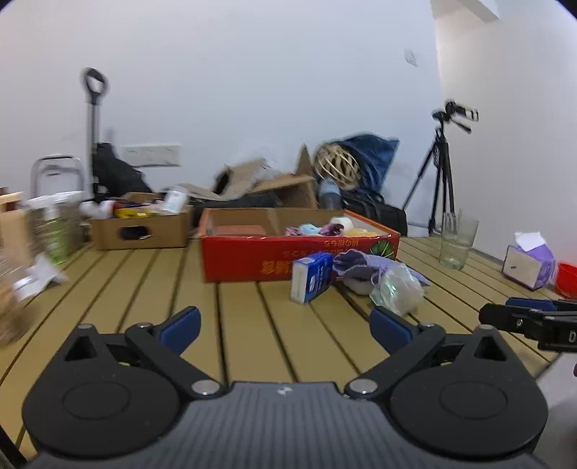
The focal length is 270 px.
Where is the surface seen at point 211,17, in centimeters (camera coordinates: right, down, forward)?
(-33.2, -99.8, 85.2)

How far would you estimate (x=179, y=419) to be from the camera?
46 millimetres

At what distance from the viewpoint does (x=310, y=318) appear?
0.311 m

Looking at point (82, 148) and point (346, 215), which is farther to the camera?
point (82, 148)

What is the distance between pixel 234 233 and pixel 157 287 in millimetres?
207

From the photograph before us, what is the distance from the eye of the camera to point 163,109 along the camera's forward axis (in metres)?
0.941

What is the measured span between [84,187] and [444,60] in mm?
2597

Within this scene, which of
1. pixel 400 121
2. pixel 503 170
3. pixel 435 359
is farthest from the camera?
pixel 503 170

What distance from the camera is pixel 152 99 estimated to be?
0.911 m

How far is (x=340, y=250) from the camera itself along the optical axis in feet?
1.341

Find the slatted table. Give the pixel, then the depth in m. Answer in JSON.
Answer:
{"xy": [252, 325], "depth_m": 0.290}

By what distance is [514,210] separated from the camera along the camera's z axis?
4.590ft

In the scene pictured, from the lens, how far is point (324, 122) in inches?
44.72

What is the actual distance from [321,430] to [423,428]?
2.2 centimetres

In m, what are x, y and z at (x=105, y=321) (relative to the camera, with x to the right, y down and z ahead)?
(-0.214, 0.094, 0.257)

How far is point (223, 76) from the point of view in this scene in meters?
0.964

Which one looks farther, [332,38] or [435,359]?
[332,38]
